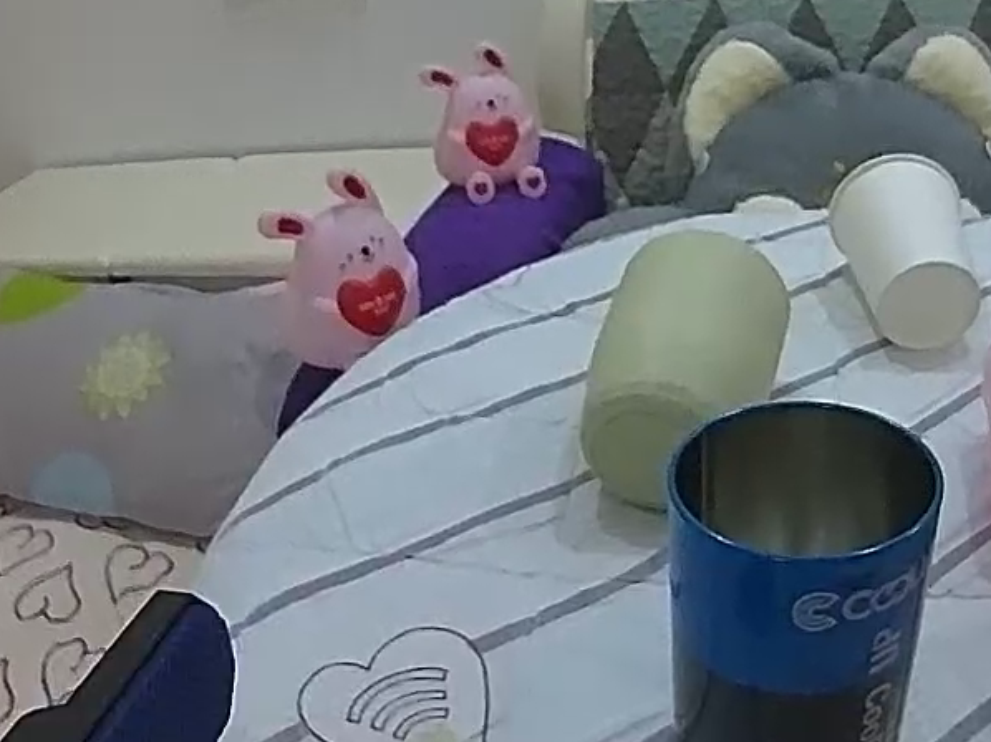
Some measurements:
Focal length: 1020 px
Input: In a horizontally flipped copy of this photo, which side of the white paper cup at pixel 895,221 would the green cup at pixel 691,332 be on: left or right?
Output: right
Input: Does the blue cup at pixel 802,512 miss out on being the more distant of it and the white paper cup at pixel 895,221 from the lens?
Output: yes
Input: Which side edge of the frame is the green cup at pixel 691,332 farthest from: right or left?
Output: left
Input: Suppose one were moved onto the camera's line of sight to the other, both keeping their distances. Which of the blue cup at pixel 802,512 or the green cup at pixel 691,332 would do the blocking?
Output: the blue cup
